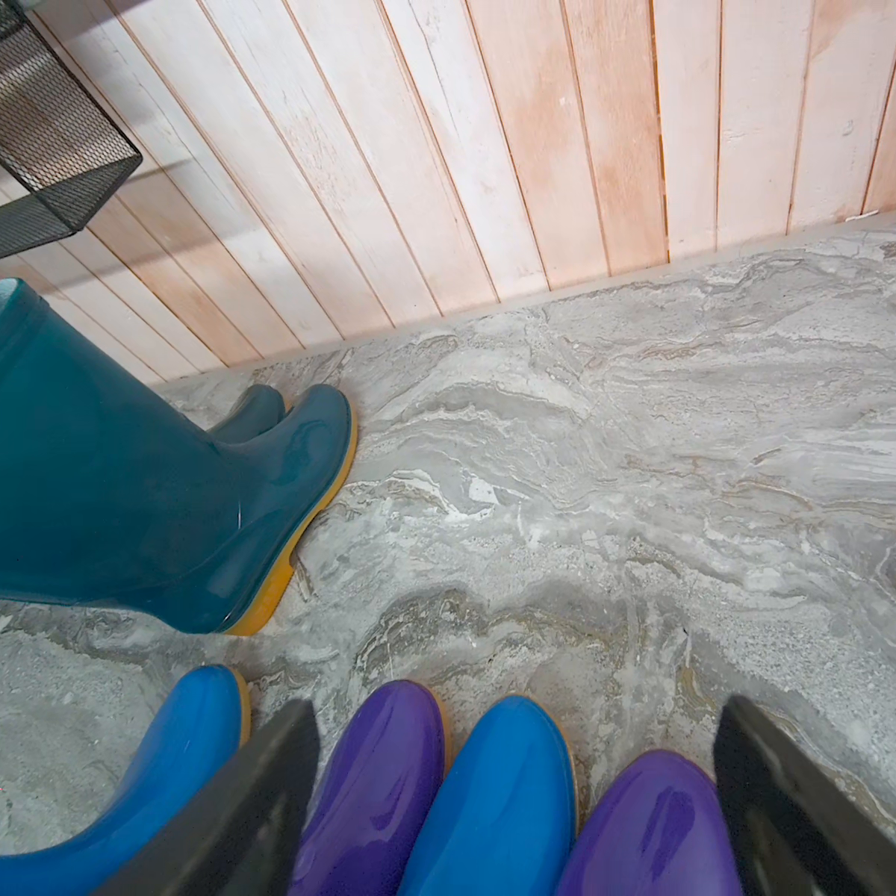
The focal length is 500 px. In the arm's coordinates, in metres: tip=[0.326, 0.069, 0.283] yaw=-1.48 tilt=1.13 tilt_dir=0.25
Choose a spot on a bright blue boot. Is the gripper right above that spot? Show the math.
Bright blue boot: at (496, 838)
Going straight down, the gripper lands at: (660, 800)
Offset right in the image ≈ -0.089 m
Offset up in the image ≈ -0.016 m
Image right, in the arm's axes = (cos(yaw), sin(yaw)) = (cos(-1.48), sin(-1.48)) = (0.091, -0.996)
Image up, in the arm's axes = (-sin(yaw), cos(yaw)) = (0.996, 0.091)
Move = offset right × image right + offset up × image up = -0.089 × (0.091, -0.996) + (-0.016) × (0.996, 0.091) = (-0.024, 0.087) m
Target = tip + move = (0.326, 0.069) + (-0.024, 0.087) = (0.302, 0.156) m
Distance to move = √((-0.024)² + 0.087²) = 0.090 m
Lined up (within 0.02 m)? 0.090 ≥ 0.02, so no
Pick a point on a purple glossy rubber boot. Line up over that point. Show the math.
Purple glossy rubber boot: at (381, 782)
Going straight down, the gripper lands at: (660, 800)
Offset right in the image ≈ -0.165 m
Offset up in the image ≈ 0.010 m
Image right, in the arm's axes = (cos(yaw), sin(yaw)) = (cos(-1.48), sin(-1.48)) = (0.091, -0.996)
Image up, in the arm's axes = (-sin(yaw), cos(yaw)) = (0.996, 0.091)
Move = offset right × image right + offset up × image up = -0.165 × (0.091, -0.996) + 0.010 × (0.996, 0.091) = (-0.005, 0.165) m
Target = tip + move = (0.326, 0.069) + (-0.005, 0.165) = (0.321, 0.234) m
Distance to move = √((-0.005)² + 0.165²) = 0.165 m
Lined up before moving (within 0.02 m)? 0.165 ≥ 0.02, so no
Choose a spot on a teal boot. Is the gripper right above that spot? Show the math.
Teal boot: at (23, 480)
Going straight down, the gripper lands at: (660, 800)
Offset right in the image ≈ -0.324 m
Offset up in the image ≈ 0.140 m
Image right, in the arm's axes = (cos(yaw), sin(yaw)) = (cos(-1.48), sin(-1.48)) = (0.091, -0.996)
Image up, in the arm's axes = (-sin(yaw), cos(yaw)) = (0.996, 0.091)
Move = offset right × image right + offset up × image up = -0.324 × (0.091, -0.996) + 0.140 × (0.996, 0.091) = (0.110, 0.335) m
Target = tip + move = (0.326, 0.069) + (0.110, 0.335) = (0.436, 0.404) m
Distance to move = √(0.110² + 0.335²) = 0.353 m
Lined up (within 0.02 m)? 0.353 ≥ 0.02, so no
